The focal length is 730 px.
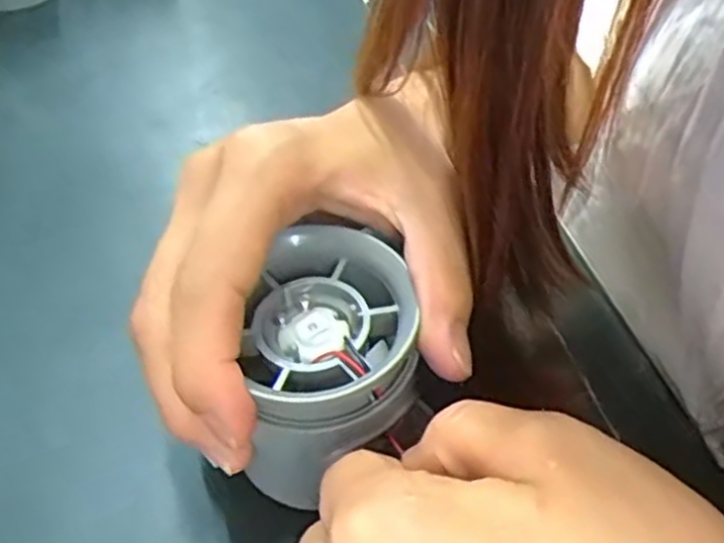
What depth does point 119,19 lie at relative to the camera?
0.405 meters

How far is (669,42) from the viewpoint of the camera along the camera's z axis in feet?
0.617

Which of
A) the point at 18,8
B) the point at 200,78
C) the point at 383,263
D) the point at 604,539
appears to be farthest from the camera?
the point at 18,8

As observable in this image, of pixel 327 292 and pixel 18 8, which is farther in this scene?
pixel 18 8

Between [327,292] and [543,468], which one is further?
[327,292]

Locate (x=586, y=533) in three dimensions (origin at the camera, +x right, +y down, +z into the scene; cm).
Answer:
(3.9, 4.5, 12.7)

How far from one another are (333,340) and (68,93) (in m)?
0.238

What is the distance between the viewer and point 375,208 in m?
0.201

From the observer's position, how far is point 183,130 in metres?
0.340

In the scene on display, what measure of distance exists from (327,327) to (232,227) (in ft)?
0.132

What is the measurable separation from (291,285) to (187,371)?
0.145 feet

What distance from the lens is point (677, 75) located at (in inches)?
7.25

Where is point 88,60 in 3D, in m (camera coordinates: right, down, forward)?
(-0.137, -0.106, 0.377)

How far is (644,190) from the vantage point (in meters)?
0.209

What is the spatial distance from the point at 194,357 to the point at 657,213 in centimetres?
13.1

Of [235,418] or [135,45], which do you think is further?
[135,45]

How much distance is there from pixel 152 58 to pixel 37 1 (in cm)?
9.4

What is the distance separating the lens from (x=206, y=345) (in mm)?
168

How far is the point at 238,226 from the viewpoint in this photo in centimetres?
17.7

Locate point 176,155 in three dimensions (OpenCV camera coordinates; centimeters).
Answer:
(-8.5, -5.3, 34.3)

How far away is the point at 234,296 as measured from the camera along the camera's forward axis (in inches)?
6.77

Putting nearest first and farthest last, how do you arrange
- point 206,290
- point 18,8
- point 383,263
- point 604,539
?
1. point 604,539
2. point 206,290
3. point 383,263
4. point 18,8
